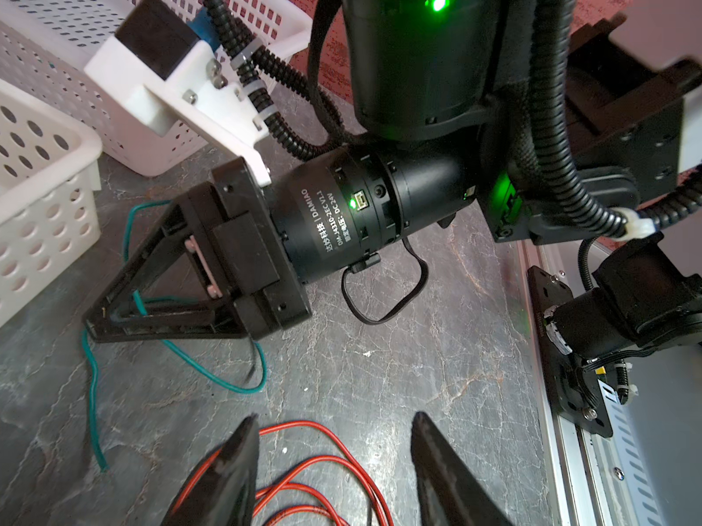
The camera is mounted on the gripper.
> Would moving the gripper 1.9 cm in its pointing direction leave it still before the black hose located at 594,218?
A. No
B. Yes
B
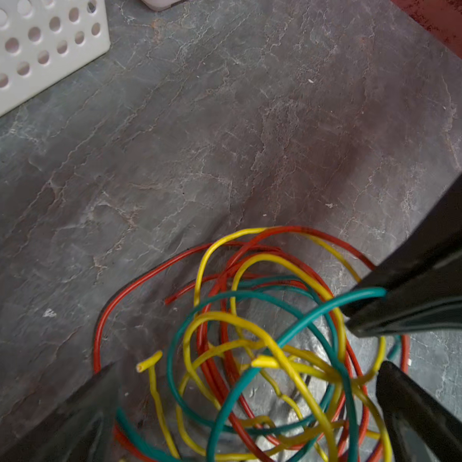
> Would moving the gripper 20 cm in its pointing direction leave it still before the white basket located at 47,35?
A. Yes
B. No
B
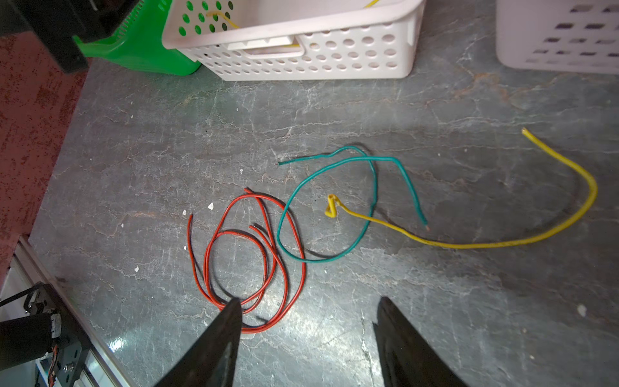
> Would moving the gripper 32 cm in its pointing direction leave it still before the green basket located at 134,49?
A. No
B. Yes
A
